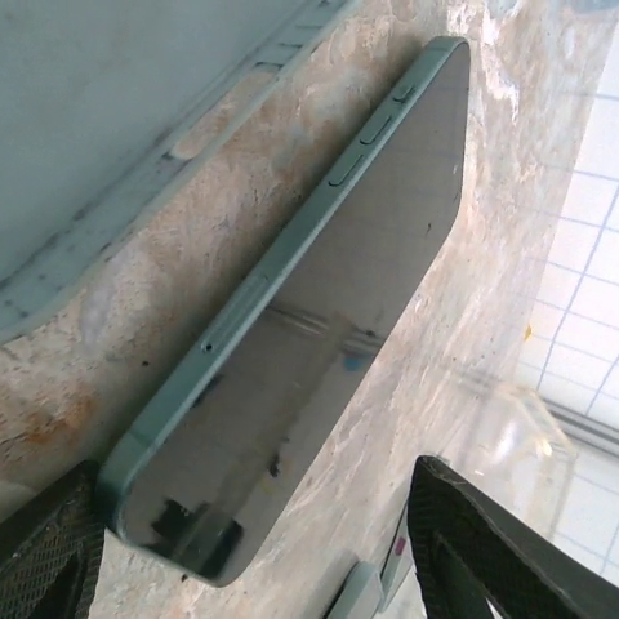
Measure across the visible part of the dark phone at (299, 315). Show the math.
Real size ~ 14.6 cm
Opposite edges: (151, 553), (467, 47)
Size in the image = sqrt((467 - 151)**2 + (553 - 47)**2) = 597 px
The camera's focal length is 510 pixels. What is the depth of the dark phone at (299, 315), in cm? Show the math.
Distance from the camera = focal length * real size / size in the image = 510 * 14.6 / 597 = 12.5 cm
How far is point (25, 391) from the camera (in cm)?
7.7
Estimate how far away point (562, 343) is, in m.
0.659
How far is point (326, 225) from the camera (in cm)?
10.8
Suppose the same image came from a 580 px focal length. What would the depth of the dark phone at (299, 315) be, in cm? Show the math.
Distance from the camera = focal length * real size / size in the image = 580 * 14.6 / 597 = 14.2 cm
